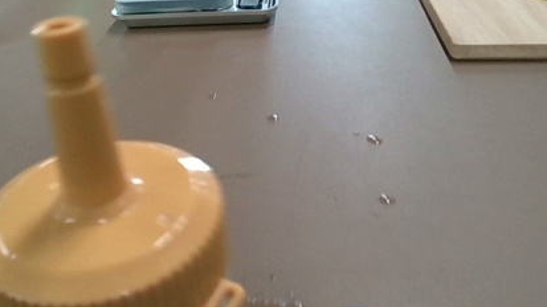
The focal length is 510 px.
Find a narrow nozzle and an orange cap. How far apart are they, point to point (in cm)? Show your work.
Narrow nozzle: pixel (88, 156), depth ~ 9.6 cm
Orange cap: pixel (99, 253), depth ~ 9.2 cm
Offset in the image plane ~ 1.8 cm
Depth offset = 9.6 - 9.2 = 0.4 cm
Distance = sqrt(offset in the image plane**2 + depth offset**2) = sqrt(1.8**2 + 0.4**2) = 1.8 cm
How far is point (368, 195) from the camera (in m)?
0.341
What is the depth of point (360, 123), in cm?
41.4
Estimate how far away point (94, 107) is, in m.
0.094
